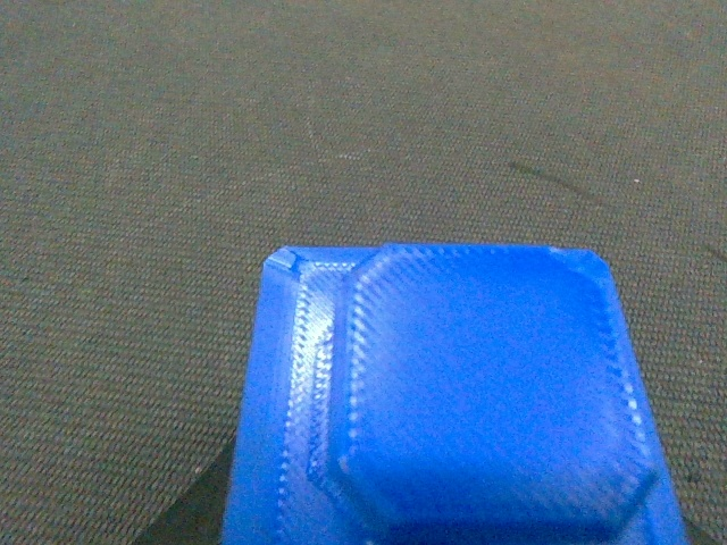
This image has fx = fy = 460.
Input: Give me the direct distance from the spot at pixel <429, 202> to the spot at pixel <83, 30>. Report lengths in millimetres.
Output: I get 196 millimetres.
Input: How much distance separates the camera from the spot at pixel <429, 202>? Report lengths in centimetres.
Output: 16.4 centimetres.
